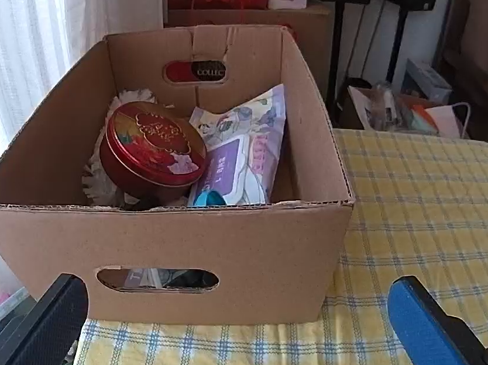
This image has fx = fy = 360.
- After spinning the image a half circle, would the red tin at (153, 153) lie left or right of centre?
= right
- Scanning the photo from its right edge to its left, does the centre come after or before the red tin at (153, 153)?
= before
